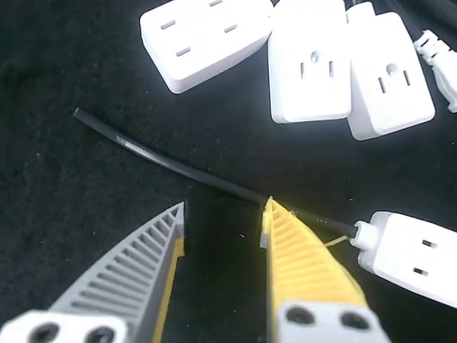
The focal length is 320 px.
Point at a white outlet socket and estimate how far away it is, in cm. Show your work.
Position in the image: (308, 53)
Edge pixels: (268, 62), (349, 58)
Size in pixels = √((349 - 268)² + (62 - 58)²) = 81 px
Actual size ≈ 3.2 cm
Depth = focal length × actual size / size in pixels = 320 × 3.2 / 81 = 12.6 cm
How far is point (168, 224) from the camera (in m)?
0.12
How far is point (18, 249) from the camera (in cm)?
13.6
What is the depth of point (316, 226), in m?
0.14
